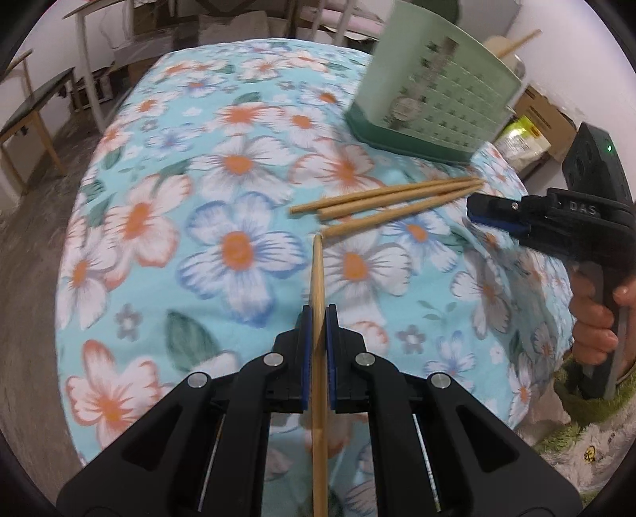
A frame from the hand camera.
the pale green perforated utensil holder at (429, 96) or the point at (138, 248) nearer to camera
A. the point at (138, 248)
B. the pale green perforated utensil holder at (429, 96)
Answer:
A
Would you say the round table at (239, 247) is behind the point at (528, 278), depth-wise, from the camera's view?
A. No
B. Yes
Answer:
A
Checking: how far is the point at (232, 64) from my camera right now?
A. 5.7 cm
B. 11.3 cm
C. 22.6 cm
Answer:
C
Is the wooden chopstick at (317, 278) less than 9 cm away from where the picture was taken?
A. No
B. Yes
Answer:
A
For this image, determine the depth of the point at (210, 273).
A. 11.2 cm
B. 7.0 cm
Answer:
A
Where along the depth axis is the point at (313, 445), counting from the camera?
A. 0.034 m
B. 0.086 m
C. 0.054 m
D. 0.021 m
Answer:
B
